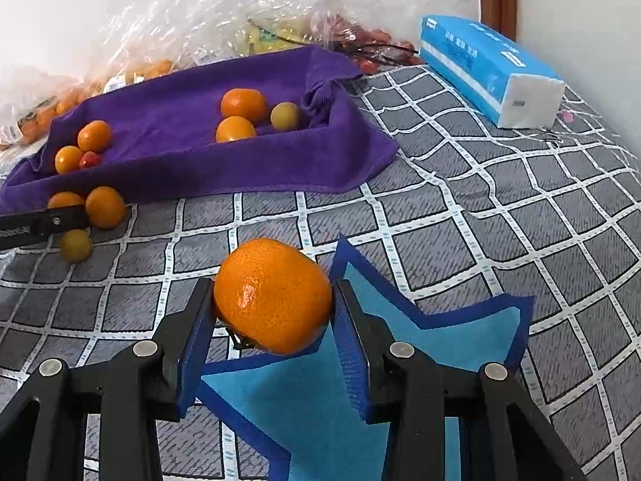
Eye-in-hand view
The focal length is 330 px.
If the blue tissue pack located at <489, 67> slid steadily rightward across the picture while the yellow-green fruit located at <76, 245> stayed put, would their side-to-side gap shrink at first?
a) no
b) yes

a) no

Scanning this photo from bottom to top, which do you reach first, the yellow-green fruit located at <76, 245> or the blue tissue pack located at <489, 67>?
a) the yellow-green fruit
b) the blue tissue pack

a) the yellow-green fruit

Would moving the mandarin located at <272, 294> a bit to the right, as the camera sees it, bring it sideways closer to the yellow-green fruit located at <76, 245>?
a) no
b) yes

a) no

Once the picture is rotated 180 degrees, which would have the smaller top-origin y pixel value, the mandarin located at <272, 294> or the blue tissue pack located at <489, 67>?
a) the blue tissue pack
b) the mandarin

b) the mandarin

Packing a shelf left to right in the order shown in the photo, does the blue tissue pack located at <489, 67> go in before or after the mandarin located at <272, 294>?
a) after
b) before

a) after

